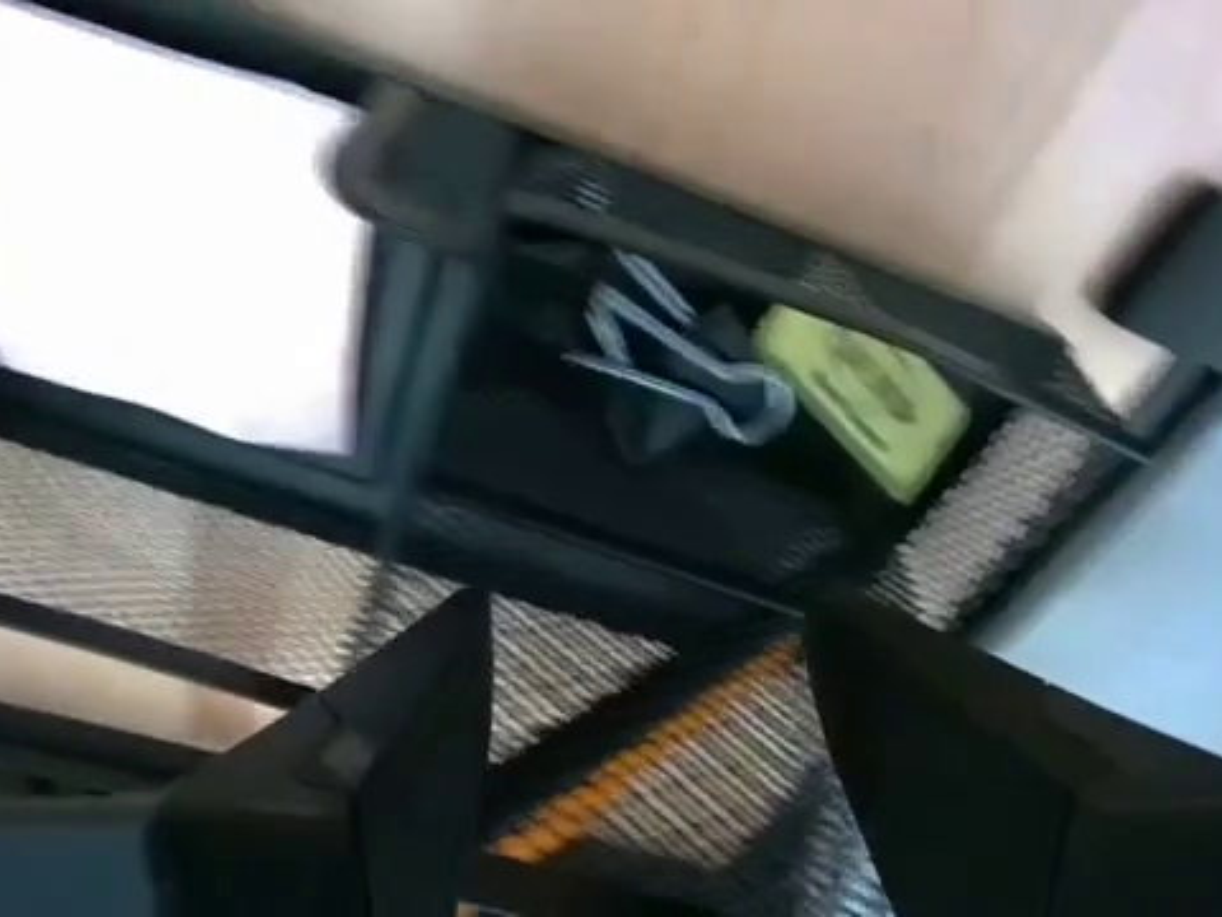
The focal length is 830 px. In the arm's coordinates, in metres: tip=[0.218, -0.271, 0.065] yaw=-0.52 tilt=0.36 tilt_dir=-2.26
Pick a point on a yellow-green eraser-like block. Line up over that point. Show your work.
Yellow-green eraser-like block: at (864, 403)
Spot straight below the gripper: (641, 393)
Gap right in the picture ≈ 0.037 m
Gap up in the picture ≈ 0.004 m
Picture right, in the arm's axes = (cos(yaw), sin(yaw)) = (cos(-0.52), sin(-0.52)) = (0.868, -0.497)
Picture up, in the arm's axes = (-sin(yaw), cos(yaw)) = (0.497, 0.868)
Move = gap right * picture right + gap up * picture up = 0.037 * (0.868, -0.497) + 0.004 * (0.497, 0.868) = (0.034, -0.015) m
Target = tip + move = (0.218, -0.271) + (0.034, -0.015) = (0.252, -0.286) m
Length of the move = sqrt(0.034^2 + (-0.015)^2) = 0.037 m
Lined up before moving (within 0.02 m)? 0.037 >= 0.02, so no
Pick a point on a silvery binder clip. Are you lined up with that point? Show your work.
Silvery binder clip: at (668, 370)
Spot straight below the gripper: (641, 393)
Gap right in the picture ≈ 0.004 m
Gap up in the picture ≈ 0.005 m
Picture right, in the arm's axes = (cos(yaw), sin(yaw)) = (cos(-0.52), sin(-0.52)) = (0.868, -0.497)
Picture up, in the arm's axes = (-sin(yaw), cos(yaw)) = (0.497, 0.868)
Move = gap right * picture right + gap up * picture up = 0.004 * (0.868, -0.497) + 0.005 * (0.497, 0.868) = (0.006, 0.002) m
Target = tip + move = (0.218, -0.271) + (0.006, 0.002) = (0.224, -0.269) m
Length of the move = sqrt(0.006^2 + 0.002^2) = 0.006 m
Lined up (within 0.02 m)? 0.006 < 0.02, so yes
